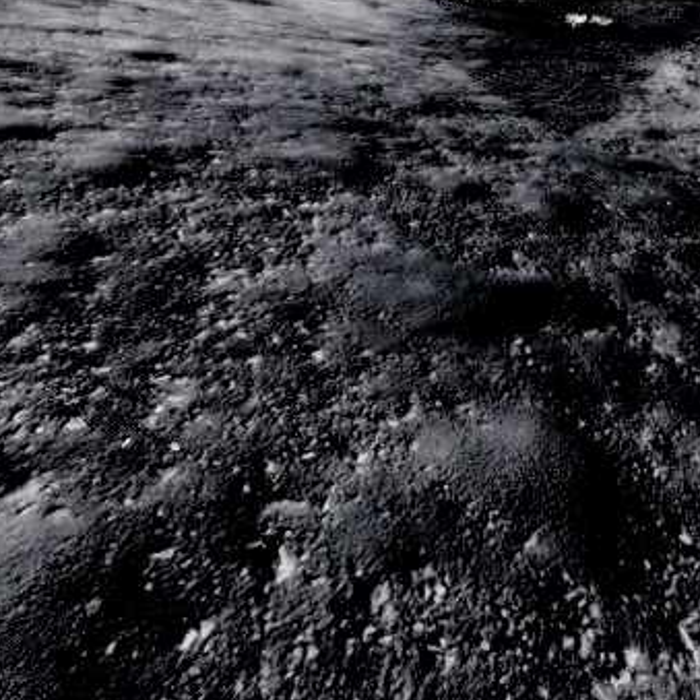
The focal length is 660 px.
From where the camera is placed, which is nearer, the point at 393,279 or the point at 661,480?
the point at 661,480

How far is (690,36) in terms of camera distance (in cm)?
2213

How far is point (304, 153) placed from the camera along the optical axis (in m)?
6.33

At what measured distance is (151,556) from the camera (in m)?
2.38

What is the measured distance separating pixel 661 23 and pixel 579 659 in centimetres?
2800

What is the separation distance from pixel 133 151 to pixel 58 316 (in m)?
2.60

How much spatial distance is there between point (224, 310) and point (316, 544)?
160cm

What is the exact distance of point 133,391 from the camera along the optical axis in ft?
9.97

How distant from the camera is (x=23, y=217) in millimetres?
4072

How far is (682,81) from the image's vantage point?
14994mm

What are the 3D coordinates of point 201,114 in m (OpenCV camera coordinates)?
(-1.59, -2.52, 6.72)

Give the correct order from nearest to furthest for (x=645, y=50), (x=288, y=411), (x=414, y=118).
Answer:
(x=288, y=411) → (x=414, y=118) → (x=645, y=50)

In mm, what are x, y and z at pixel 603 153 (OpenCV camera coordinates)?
(3637, -2837, 9106)

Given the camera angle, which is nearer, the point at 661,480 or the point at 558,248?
the point at 661,480

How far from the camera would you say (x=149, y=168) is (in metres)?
5.20

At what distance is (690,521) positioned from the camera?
9.94 ft

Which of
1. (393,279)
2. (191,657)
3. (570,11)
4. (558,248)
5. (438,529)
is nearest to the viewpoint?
(191,657)

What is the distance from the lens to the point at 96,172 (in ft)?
16.1

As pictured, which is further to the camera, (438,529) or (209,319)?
(209,319)

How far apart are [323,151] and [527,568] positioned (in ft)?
16.0

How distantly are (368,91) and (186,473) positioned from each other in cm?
804

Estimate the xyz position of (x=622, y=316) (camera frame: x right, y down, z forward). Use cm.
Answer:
(190, -26, 464)

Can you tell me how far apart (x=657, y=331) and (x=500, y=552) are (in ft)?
8.44
